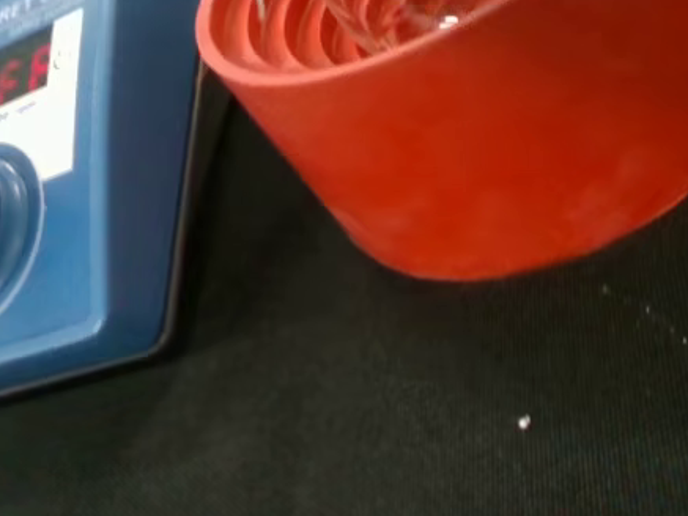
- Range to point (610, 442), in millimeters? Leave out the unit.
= 131
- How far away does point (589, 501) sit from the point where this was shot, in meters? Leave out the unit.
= 0.128
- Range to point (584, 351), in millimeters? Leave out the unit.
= 143
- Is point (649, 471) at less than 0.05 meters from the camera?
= No
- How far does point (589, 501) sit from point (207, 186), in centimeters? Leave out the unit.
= 12.3
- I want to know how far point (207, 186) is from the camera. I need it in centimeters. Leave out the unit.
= 22.0
